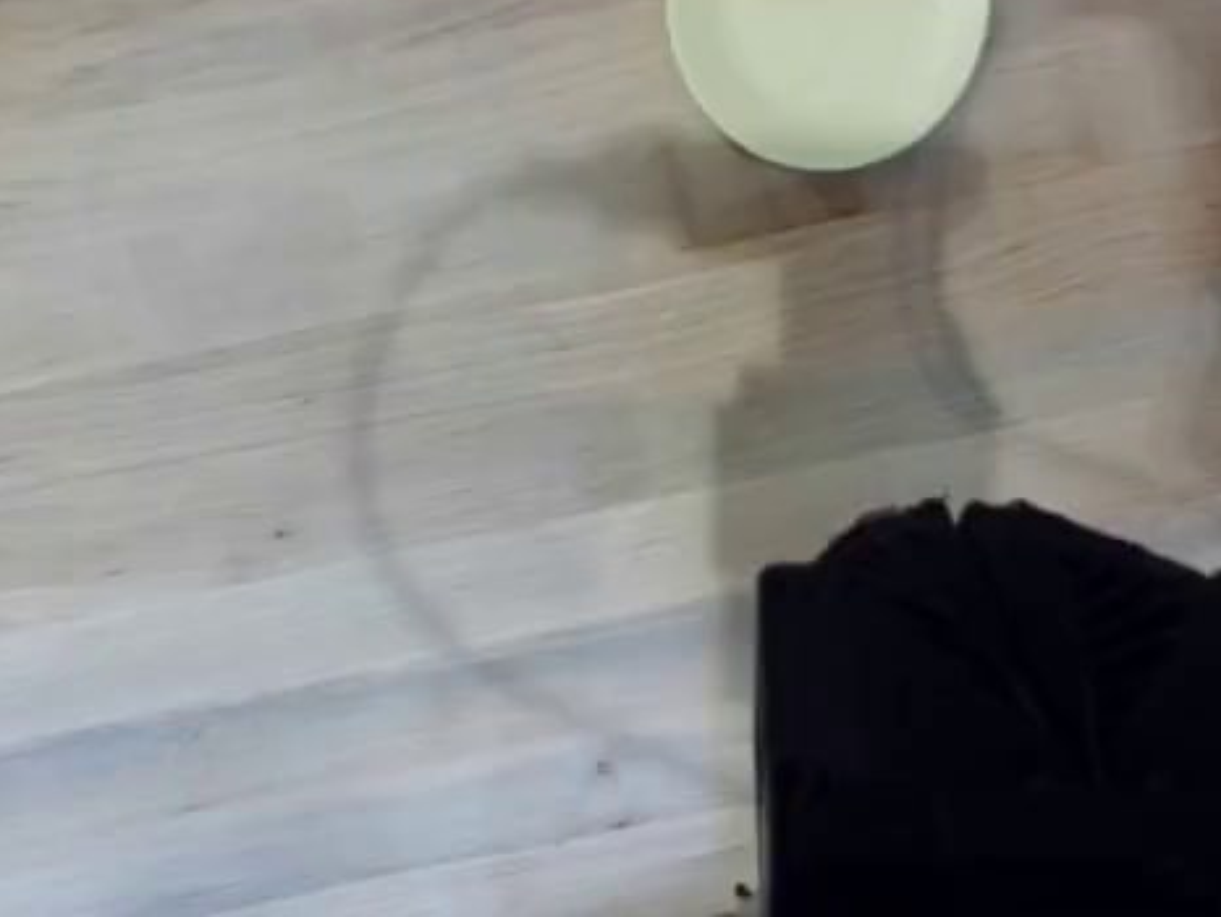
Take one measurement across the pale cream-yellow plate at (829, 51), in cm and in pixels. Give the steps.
True size ≈ 10.5 cm
Edge pixels: (682, 73), (973, 73)
Size in the image = 973 - 682 = 291 px
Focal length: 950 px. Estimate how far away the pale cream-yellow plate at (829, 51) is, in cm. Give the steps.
Distance from the camera = focal length × true size / size in the image = 950 × 10.5 / 291 = 34.3 cm
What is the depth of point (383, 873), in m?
0.406
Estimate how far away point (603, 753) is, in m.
0.399
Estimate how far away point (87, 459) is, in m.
0.370
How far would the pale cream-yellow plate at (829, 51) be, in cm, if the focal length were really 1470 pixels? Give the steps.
Distance from the camera = focal length × true size / size in the image = 1470 × 10.5 / 291 = 53.0 cm
